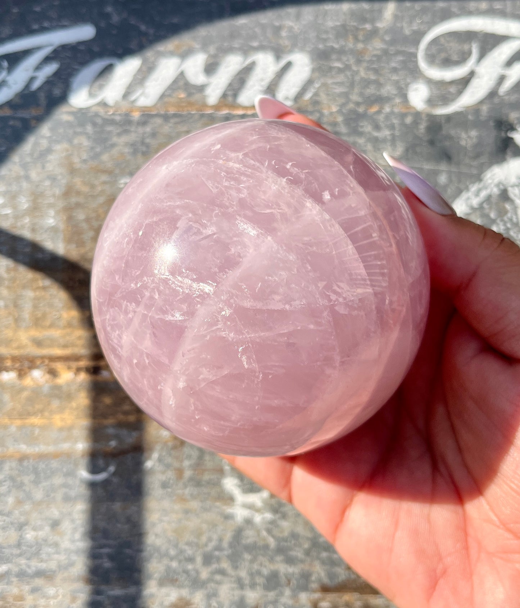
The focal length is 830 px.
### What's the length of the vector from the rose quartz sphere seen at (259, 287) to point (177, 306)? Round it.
2 cm

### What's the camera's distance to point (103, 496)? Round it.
29 cm

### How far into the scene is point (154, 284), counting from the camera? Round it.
21 cm

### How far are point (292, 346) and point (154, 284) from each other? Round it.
4 cm

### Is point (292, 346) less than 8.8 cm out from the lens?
no

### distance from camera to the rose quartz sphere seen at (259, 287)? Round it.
20 cm

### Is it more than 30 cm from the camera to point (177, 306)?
no

